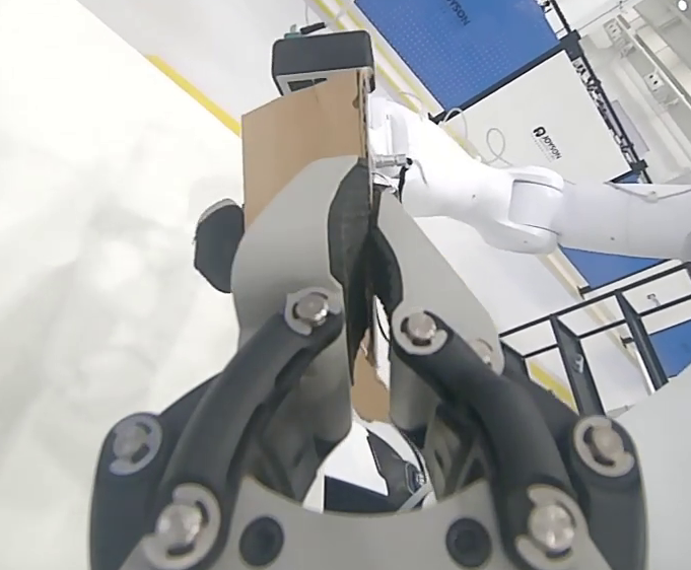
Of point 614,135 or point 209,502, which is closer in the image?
point 209,502

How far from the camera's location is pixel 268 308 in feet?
0.338

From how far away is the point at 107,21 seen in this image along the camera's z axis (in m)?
1.427

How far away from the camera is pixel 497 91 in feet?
10.779

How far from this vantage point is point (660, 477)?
1.472ft

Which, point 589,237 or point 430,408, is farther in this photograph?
point 589,237

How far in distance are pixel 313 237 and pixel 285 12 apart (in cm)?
268.4

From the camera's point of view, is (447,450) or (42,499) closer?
(447,450)

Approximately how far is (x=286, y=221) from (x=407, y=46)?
3365mm

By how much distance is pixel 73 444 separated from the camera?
0.403 m

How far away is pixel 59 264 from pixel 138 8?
5.008 ft

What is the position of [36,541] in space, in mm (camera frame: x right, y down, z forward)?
(-212, 175, 363)

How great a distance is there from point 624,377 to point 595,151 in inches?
69.25

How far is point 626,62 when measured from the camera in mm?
5004

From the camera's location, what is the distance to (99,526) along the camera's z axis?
70 mm

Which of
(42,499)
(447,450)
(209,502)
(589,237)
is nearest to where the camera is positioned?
(209,502)

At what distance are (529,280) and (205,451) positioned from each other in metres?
3.890

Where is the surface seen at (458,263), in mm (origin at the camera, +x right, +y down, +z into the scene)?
(657, -125, 2836)

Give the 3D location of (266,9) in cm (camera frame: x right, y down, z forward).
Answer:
(-40.0, -134.9, 222.7)

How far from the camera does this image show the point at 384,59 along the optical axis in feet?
10.438

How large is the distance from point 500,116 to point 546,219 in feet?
10.596

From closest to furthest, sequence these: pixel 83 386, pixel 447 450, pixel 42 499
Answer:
pixel 447 450
pixel 42 499
pixel 83 386

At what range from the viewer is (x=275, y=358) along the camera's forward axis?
3.33 inches
